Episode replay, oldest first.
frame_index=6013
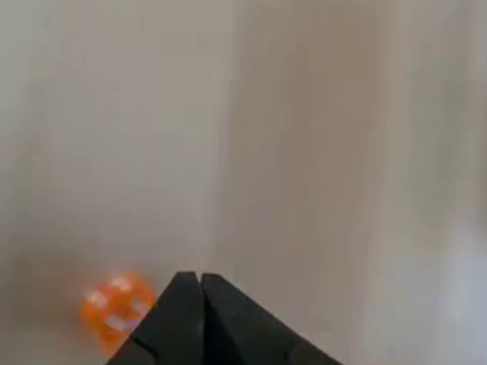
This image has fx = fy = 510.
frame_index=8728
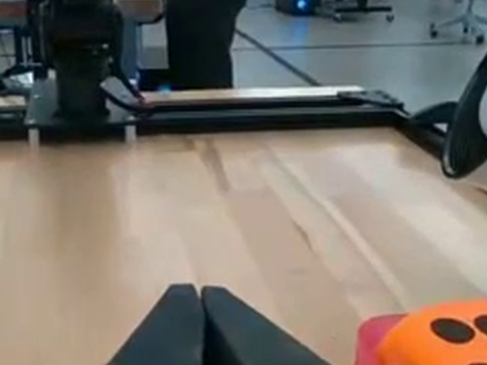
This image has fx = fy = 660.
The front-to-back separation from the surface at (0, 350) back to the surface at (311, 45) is 471.2 centimeters.
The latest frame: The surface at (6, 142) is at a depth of 69.6 centimeters.
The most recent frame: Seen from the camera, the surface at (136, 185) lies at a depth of 60.6 centimeters.
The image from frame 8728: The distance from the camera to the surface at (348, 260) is 49.7 centimeters.
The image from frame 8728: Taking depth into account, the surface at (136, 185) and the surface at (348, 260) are 21.2 centimeters apart.
